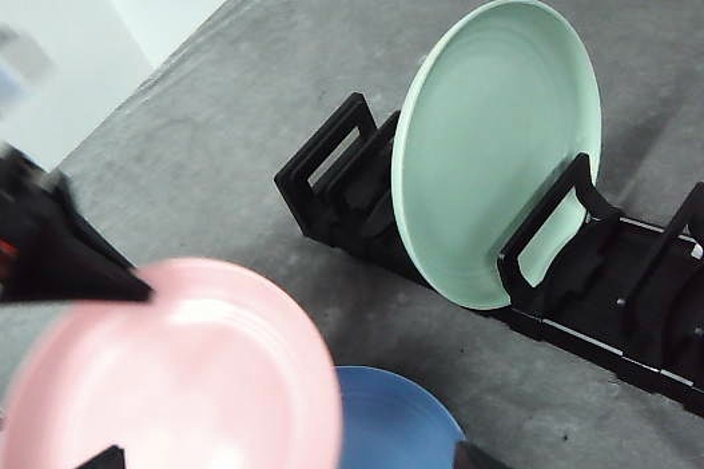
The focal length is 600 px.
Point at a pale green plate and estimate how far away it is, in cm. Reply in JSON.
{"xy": [500, 110], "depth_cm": 41.4}
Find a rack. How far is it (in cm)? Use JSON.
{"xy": [580, 310], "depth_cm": 43.0}
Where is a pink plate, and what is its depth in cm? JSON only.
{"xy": [210, 380], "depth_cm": 35.2}
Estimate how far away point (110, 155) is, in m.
0.84
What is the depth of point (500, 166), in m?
0.43
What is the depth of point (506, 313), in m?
0.45
